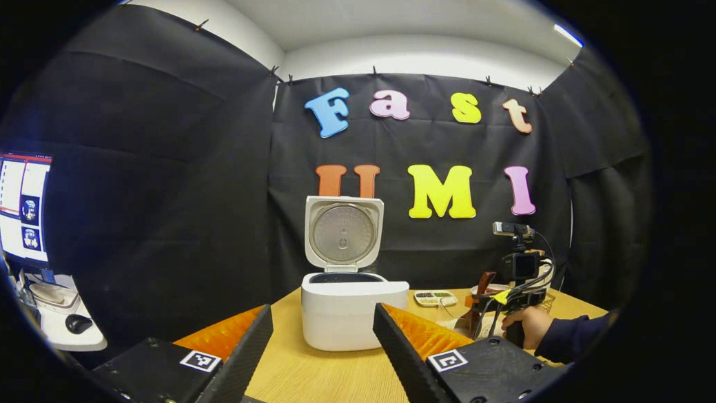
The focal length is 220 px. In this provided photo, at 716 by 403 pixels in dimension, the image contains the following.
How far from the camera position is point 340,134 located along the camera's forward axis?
1.171m

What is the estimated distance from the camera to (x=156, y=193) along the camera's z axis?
0.539 m

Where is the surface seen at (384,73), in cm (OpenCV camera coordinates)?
(19.9, -94.9, 120.6)

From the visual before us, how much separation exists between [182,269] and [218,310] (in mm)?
295

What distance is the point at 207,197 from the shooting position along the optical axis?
0.766m

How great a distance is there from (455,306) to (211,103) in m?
1.378

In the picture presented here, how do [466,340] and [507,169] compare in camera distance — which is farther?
[507,169]

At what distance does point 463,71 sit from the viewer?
3.977 ft

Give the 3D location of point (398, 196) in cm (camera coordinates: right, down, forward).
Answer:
(20.5, -2.8, 109.2)

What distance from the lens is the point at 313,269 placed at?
1047 mm

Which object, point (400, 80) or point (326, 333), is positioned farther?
point (400, 80)

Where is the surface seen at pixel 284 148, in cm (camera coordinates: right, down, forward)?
(-39.8, -34.0, 114.1)

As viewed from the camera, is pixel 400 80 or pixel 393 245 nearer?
pixel 393 245

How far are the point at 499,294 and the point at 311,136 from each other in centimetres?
118.4

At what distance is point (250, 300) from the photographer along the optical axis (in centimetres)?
91.7

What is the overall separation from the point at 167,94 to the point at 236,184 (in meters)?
0.587

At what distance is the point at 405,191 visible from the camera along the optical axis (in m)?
1.095

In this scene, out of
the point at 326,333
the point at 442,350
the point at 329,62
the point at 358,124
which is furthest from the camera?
the point at 329,62

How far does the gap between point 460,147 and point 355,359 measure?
1.185 meters

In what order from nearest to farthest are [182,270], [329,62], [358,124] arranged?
[182,270] < [358,124] < [329,62]

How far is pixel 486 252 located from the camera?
973 mm

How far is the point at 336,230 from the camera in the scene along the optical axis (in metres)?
0.645

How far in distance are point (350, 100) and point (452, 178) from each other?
30.26 inches
